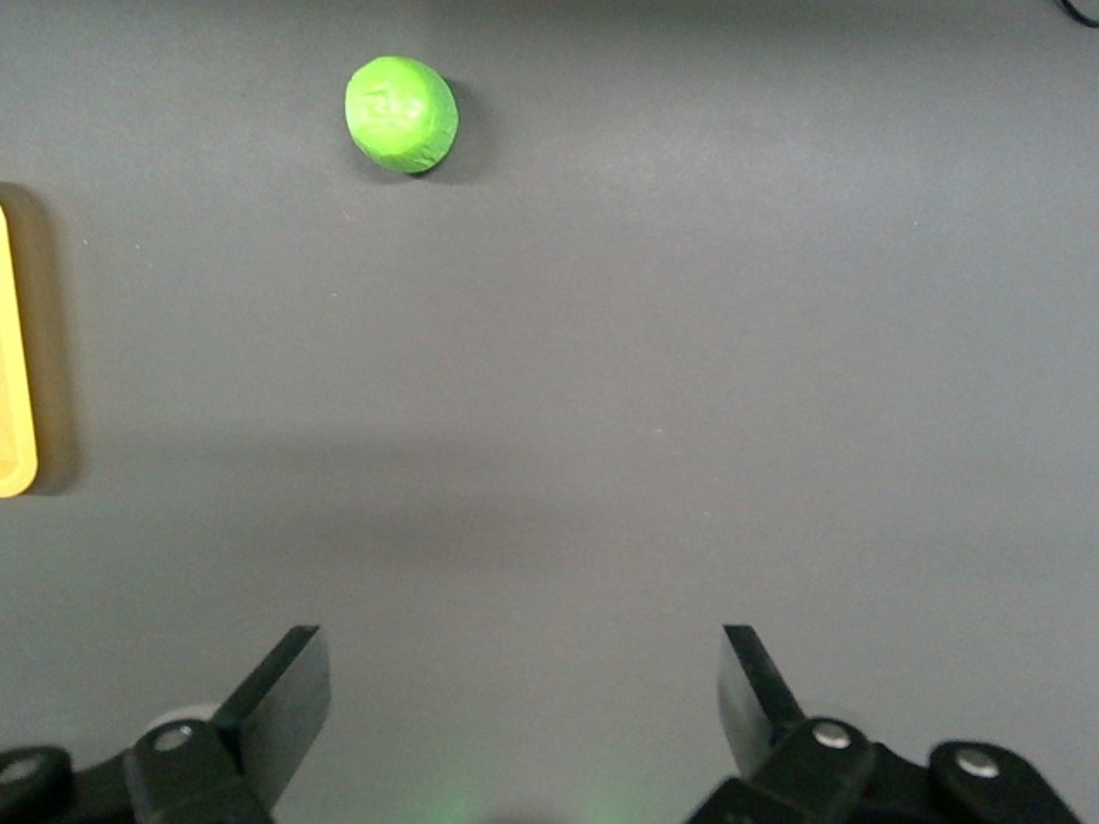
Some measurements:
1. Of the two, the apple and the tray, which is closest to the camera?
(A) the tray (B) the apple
B
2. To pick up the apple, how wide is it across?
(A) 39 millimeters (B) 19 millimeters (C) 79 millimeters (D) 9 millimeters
C
